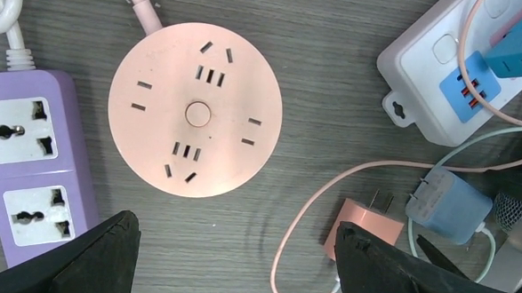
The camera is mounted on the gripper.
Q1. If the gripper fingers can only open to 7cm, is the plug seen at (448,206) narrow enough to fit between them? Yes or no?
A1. yes

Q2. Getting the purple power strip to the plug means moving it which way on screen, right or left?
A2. right

